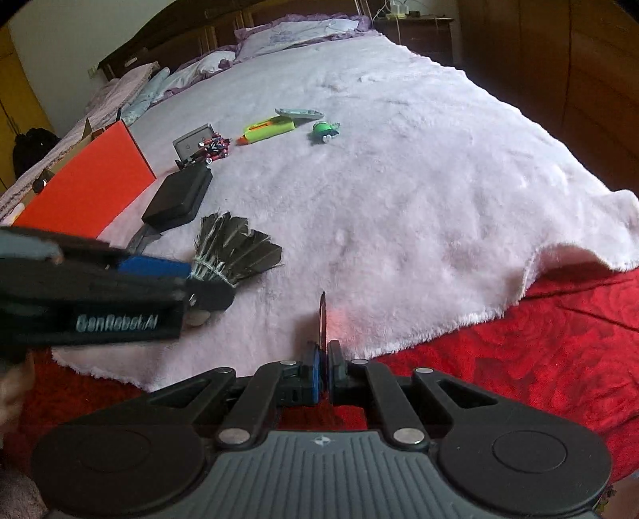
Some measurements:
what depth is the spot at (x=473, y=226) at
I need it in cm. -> Estimated at 19.3 cm.
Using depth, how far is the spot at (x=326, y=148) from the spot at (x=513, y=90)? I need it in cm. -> About 146.6 cm, straight-line.
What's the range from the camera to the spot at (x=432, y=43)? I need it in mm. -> It's about 1212 mm away.
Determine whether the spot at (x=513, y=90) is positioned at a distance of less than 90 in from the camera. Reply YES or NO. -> YES
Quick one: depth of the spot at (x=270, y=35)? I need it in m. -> It's roughly 1.266 m from the lens.
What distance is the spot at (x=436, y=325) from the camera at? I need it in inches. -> 6.2 in, roughly.
